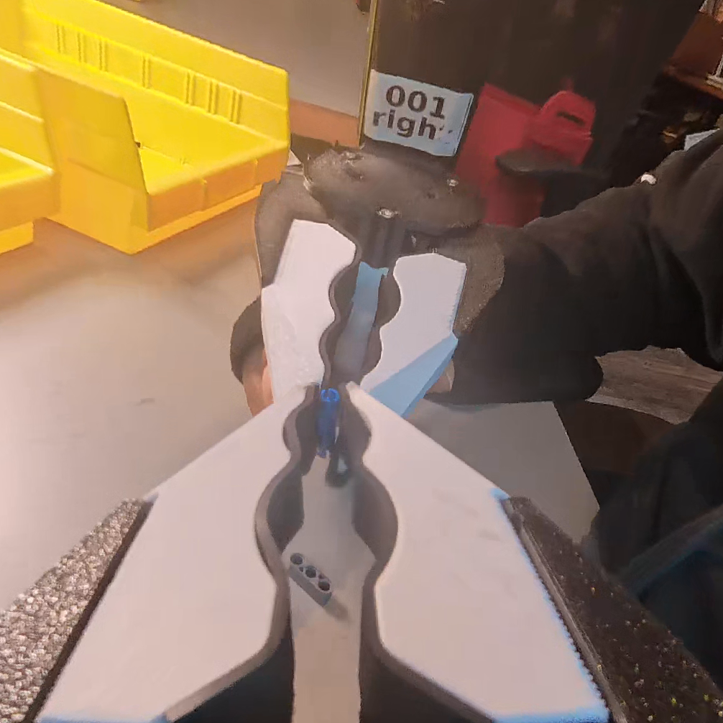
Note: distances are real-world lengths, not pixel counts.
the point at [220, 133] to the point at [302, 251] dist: 0.40 m
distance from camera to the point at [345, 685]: 0.20 m
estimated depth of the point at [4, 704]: 0.06 m
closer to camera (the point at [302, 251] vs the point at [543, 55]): The point at [302, 251]
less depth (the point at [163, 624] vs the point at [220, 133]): The point at [163, 624]
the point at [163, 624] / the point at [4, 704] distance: 0.02 m
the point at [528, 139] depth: 1.06 m
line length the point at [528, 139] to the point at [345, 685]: 1.03 m
